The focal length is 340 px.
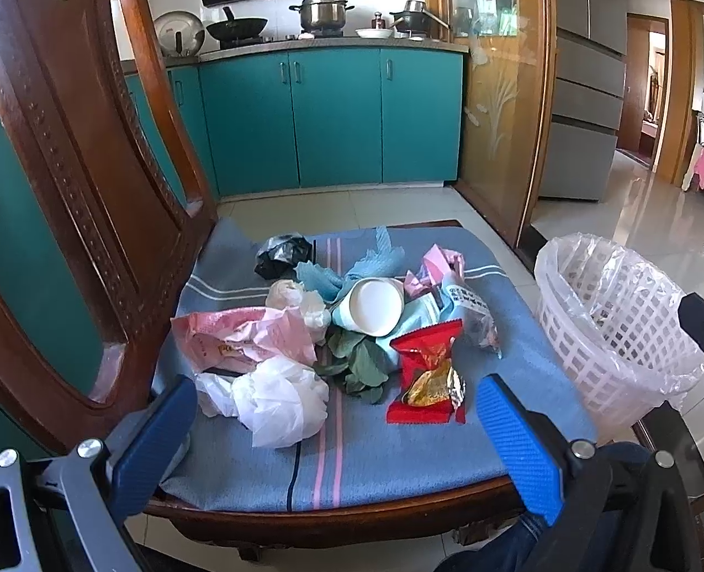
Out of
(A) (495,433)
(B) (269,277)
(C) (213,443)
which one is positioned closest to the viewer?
(A) (495,433)

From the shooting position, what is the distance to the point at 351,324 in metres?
0.302

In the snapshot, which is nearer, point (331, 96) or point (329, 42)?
point (329, 42)

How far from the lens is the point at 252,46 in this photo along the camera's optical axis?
1169mm

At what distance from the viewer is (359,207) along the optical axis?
61.43 inches

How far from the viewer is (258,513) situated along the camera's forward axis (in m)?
0.209

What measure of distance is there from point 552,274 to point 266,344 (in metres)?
0.314

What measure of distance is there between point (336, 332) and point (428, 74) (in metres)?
1.527

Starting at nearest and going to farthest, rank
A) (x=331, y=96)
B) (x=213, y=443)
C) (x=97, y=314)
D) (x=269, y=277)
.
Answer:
(x=97, y=314), (x=213, y=443), (x=269, y=277), (x=331, y=96)

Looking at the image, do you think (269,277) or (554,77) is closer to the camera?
(269,277)

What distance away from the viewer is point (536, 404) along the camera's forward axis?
26.8cm

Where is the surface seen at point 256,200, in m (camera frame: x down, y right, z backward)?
(-0.435, -0.483, -1.640)

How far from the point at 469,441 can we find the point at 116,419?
0.273 metres

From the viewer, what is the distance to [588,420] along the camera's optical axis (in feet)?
0.797

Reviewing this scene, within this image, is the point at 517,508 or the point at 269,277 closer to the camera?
the point at 517,508

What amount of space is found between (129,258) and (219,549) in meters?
0.564

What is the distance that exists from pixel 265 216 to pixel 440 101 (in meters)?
1.030

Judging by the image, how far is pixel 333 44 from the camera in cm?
122.5

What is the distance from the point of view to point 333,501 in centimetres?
21.1

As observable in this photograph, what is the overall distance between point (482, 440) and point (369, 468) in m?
0.097

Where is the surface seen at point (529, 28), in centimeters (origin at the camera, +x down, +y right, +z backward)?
(-91.2, 65.2, -82.2)

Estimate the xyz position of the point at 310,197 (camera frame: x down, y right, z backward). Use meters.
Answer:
(-0.446, -0.209, -1.657)

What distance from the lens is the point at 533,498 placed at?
0.215 ft
